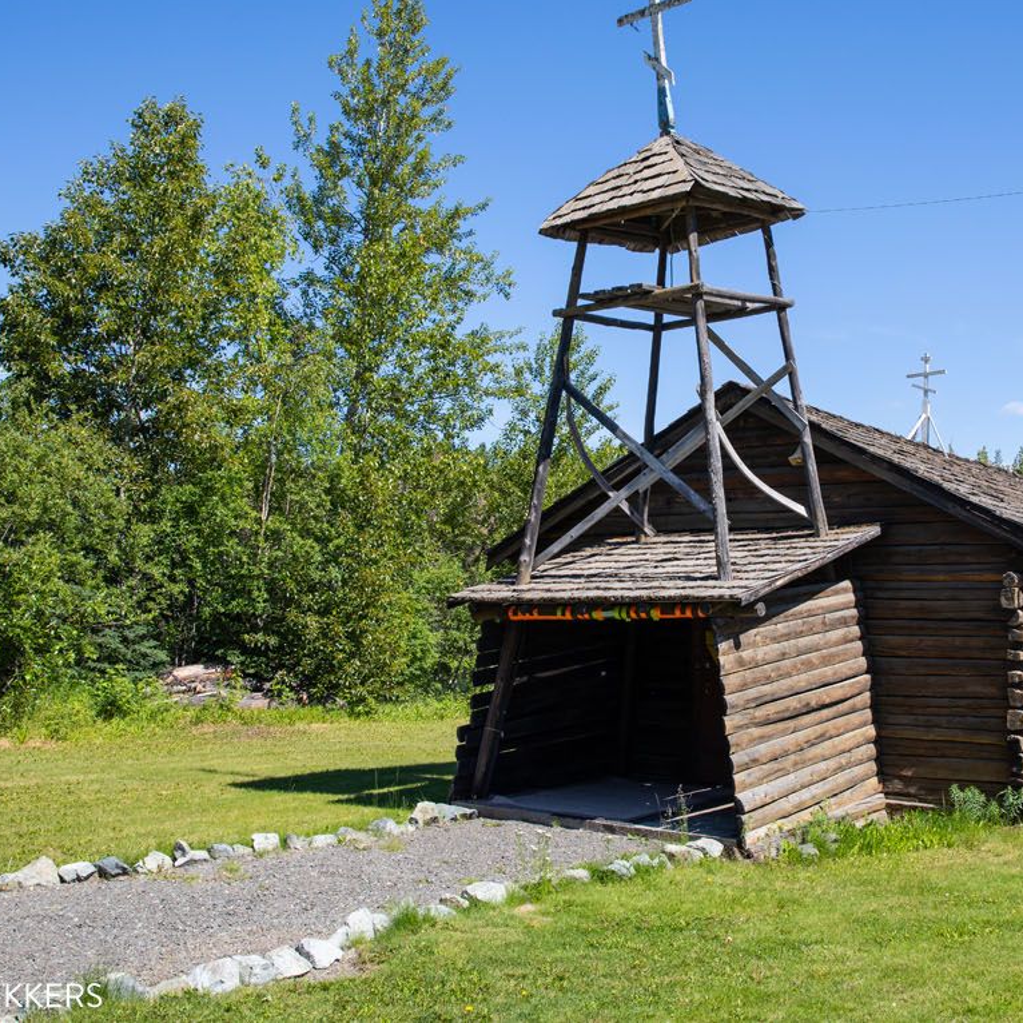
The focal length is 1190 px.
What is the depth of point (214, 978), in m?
7.383
